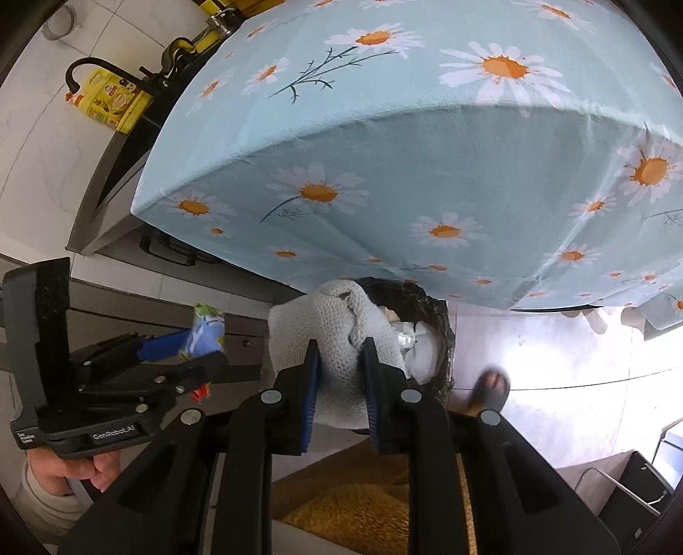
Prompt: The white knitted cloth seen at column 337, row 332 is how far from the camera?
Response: 117 mm

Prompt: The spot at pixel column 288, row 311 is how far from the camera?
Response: 140 mm

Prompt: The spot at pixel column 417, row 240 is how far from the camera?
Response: 208 mm

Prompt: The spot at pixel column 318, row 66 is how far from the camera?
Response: 106 mm

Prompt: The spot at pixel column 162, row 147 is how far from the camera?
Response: 186 mm

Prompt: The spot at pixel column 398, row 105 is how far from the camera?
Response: 80 mm

